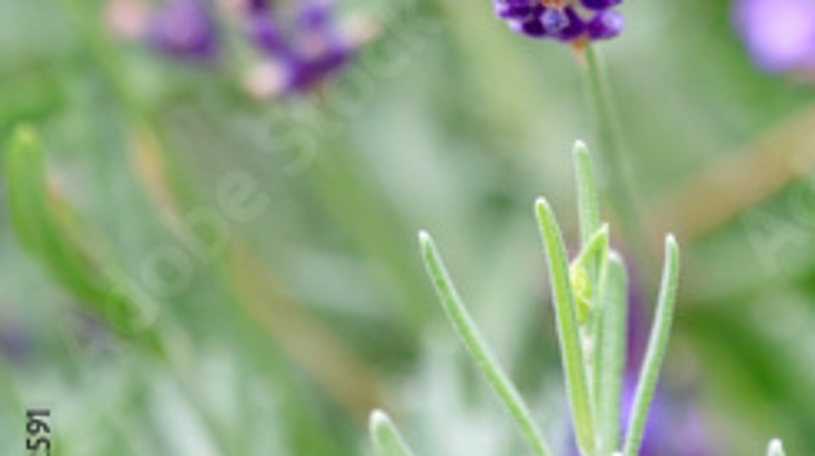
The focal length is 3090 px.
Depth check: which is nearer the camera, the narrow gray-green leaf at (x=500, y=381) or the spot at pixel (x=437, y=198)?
the narrow gray-green leaf at (x=500, y=381)

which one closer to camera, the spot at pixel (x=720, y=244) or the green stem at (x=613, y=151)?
the green stem at (x=613, y=151)

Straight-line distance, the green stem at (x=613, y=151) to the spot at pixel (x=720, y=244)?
0.138 meters

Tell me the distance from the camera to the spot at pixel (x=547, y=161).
0.428 meters

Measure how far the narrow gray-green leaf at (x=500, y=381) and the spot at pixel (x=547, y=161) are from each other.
0.171 meters

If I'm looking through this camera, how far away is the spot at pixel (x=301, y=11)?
0.350 meters

